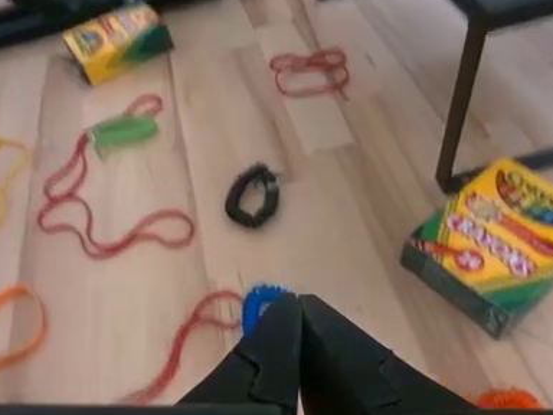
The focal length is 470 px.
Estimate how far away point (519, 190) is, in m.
0.287
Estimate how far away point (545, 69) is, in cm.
39.0
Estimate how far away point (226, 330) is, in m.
0.289
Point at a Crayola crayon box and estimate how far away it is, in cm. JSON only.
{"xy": [491, 251], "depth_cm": 26.3}
